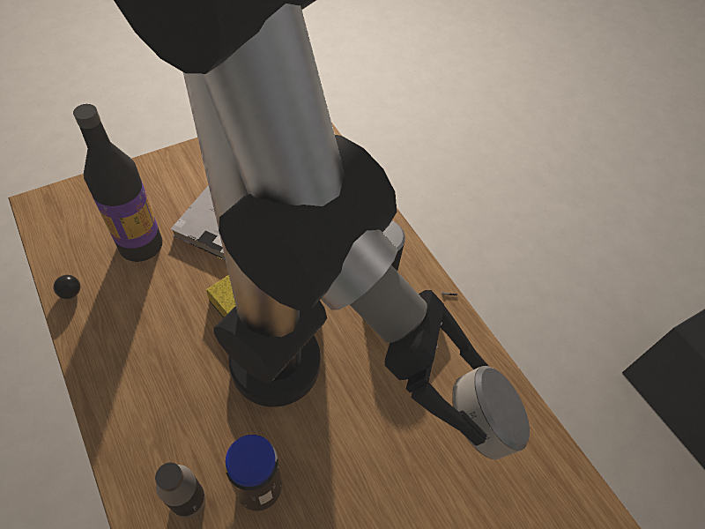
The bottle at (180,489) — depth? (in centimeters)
about 67.2 cm
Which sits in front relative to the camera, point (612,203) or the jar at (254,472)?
the jar at (254,472)
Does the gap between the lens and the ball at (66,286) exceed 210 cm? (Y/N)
N
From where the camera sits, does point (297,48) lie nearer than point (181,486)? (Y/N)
Y
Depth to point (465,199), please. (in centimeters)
about 224.6 cm
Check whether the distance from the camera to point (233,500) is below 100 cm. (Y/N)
Y
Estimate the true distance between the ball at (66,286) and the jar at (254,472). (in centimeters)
about 47.1 cm
